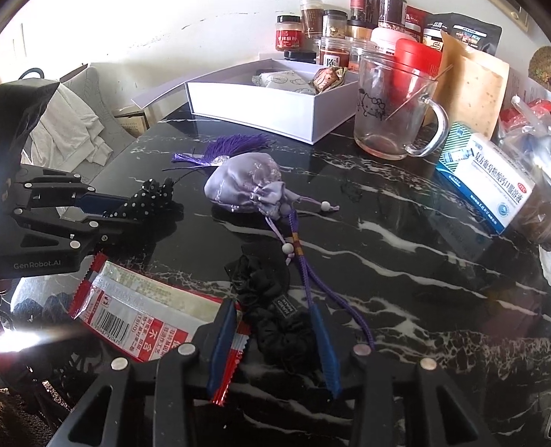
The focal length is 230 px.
Which is nearest the camera out of the spot at (85, 142) and the spot at (198, 267)?
the spot at (198, 267)
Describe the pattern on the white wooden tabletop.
The tabletop is not white wood; it is black with pale, marble-like veins.
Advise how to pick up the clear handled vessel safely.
Grip it gently but firmly by the handle and keep it upright, since it looks like glass and could break.
What's the range from the camera to the red-and-white snack packet at (143, 315)?
roughly 4.5 in
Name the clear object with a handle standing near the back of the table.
It is a glass mug.
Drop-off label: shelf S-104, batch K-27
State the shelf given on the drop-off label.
Shelf S-104
Estimate depth: the black scrunchie at (274, 315).
roughly 4.6 in
